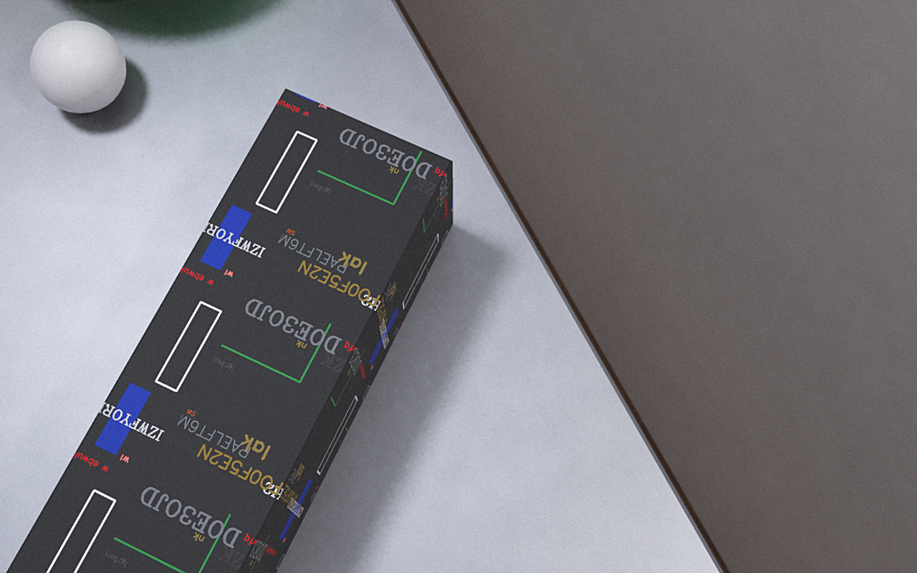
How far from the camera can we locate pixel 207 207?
0.501 metres

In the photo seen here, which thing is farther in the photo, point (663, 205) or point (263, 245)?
point (663, 205)

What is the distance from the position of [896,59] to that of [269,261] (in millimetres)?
355

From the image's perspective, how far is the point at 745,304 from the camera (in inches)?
36.79

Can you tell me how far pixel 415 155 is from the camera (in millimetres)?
435

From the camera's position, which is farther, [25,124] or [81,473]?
[25,124]

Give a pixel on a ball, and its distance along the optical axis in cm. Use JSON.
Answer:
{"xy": [78, 66], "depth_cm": 48.1}

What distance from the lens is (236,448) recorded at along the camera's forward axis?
15.77 inches

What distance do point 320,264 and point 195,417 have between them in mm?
71

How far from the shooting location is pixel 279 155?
0.435 meters

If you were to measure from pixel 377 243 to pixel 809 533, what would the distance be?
0.756m

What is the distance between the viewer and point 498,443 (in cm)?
47.0

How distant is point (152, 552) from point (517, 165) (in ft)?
3.537

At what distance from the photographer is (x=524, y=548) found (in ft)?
1.499

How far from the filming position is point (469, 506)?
1.515 ft

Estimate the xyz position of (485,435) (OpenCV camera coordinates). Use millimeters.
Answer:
(11, 61, 471)

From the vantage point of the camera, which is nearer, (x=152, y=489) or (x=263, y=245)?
(x=152, y=489)

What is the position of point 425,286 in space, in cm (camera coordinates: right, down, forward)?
(-1.4, 0.0, 49.0)
